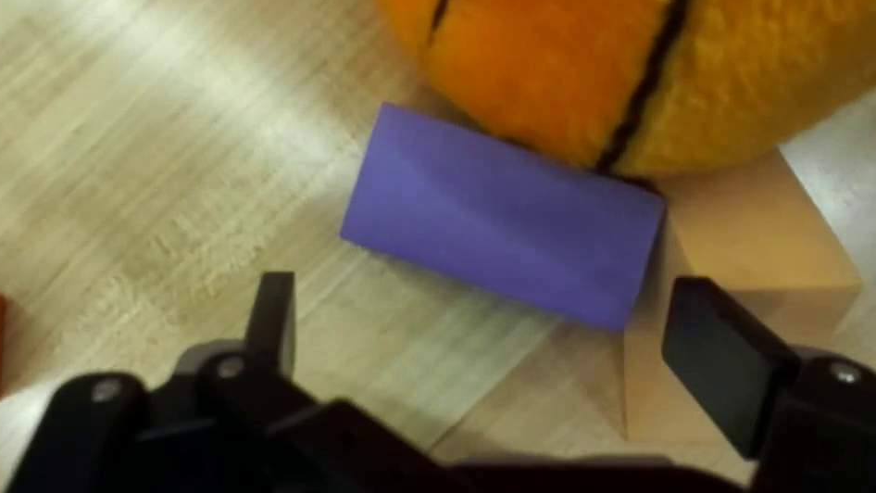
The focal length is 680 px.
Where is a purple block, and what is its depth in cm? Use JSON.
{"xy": [506, 218], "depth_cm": 17.0}
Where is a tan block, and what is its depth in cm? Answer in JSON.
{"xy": [756, 235], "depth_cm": 15.9}
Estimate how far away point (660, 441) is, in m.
0.208
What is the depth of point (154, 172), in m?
0.216
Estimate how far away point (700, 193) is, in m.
0.166
